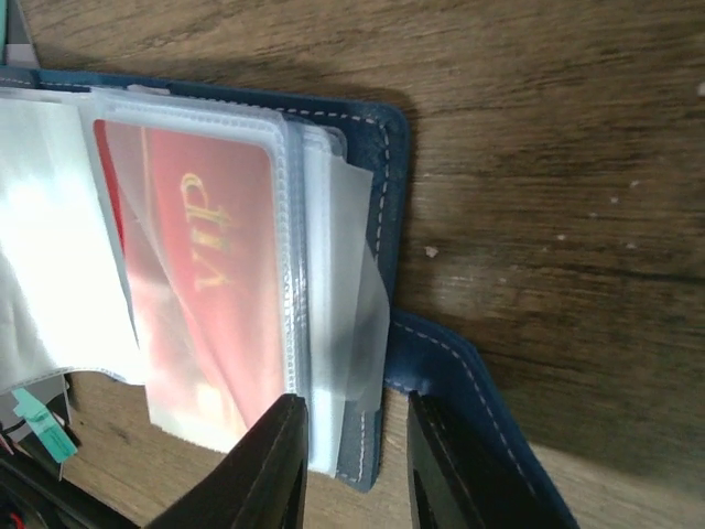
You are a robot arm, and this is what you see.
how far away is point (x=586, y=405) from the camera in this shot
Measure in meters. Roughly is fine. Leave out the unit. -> 0.08
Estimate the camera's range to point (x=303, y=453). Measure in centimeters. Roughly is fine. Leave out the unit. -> 9
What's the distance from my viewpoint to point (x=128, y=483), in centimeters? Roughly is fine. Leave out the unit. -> 24
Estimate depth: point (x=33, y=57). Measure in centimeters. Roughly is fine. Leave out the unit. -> 12
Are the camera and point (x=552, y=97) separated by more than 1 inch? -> yes
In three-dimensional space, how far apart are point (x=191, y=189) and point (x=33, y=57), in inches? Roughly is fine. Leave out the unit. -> 3
